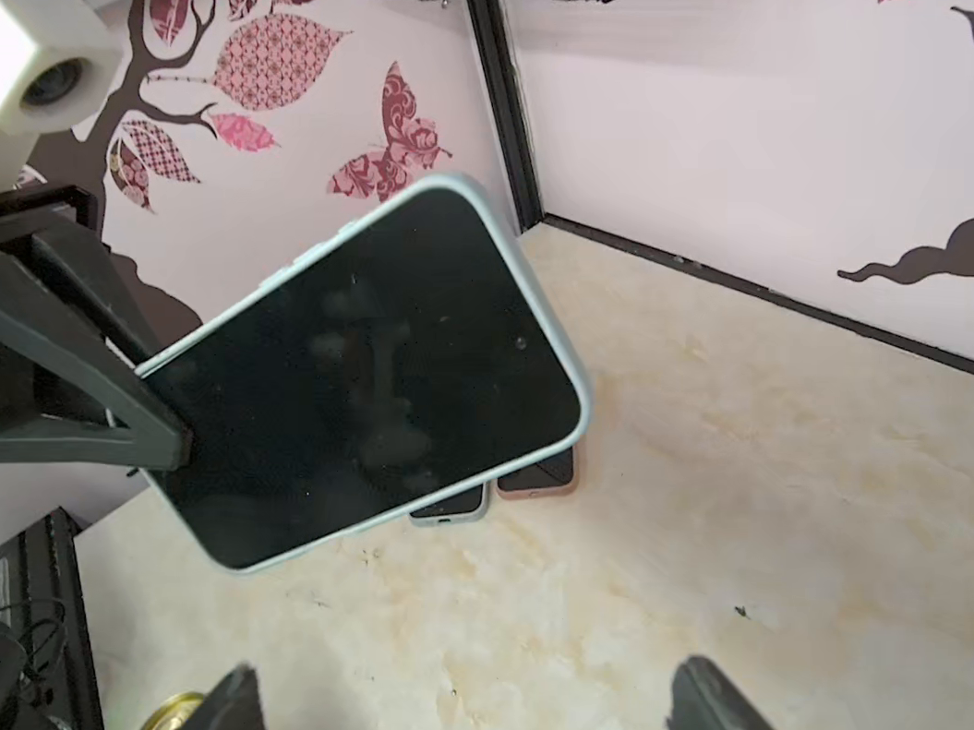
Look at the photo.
Input: Jaw opening for the phone at (390,377)? In millimeters, please. Roughly is fine.
Output: 75 mm
Input: The light blue case at (438,181) — depth? In millimeters, please. Roughly is fine.
Output: 148 mm
